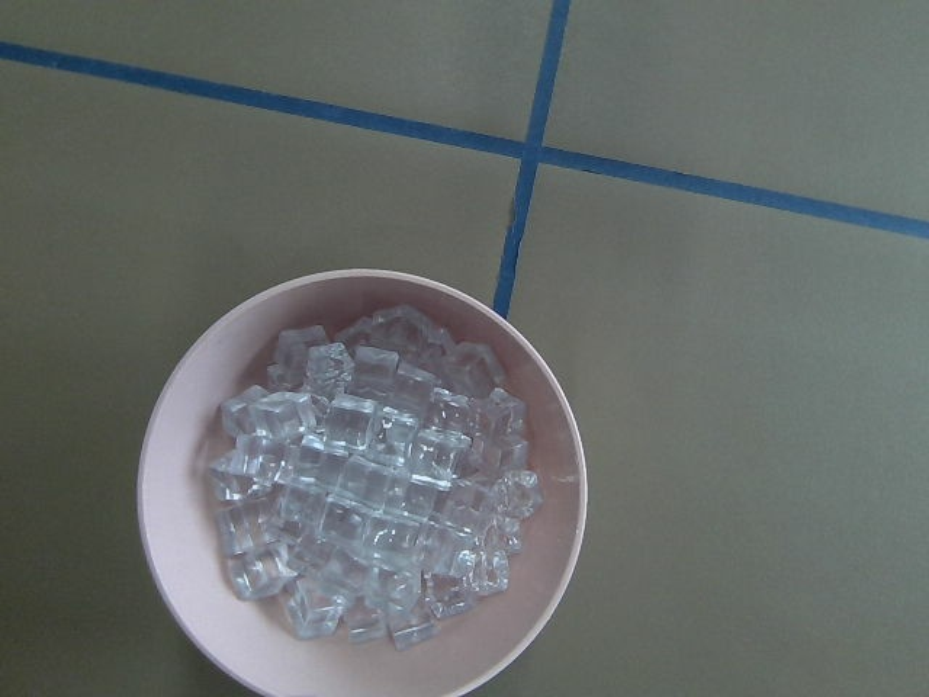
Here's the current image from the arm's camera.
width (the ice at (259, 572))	2.8cm
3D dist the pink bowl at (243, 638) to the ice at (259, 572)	3.3cm
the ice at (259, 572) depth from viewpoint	34.8cm
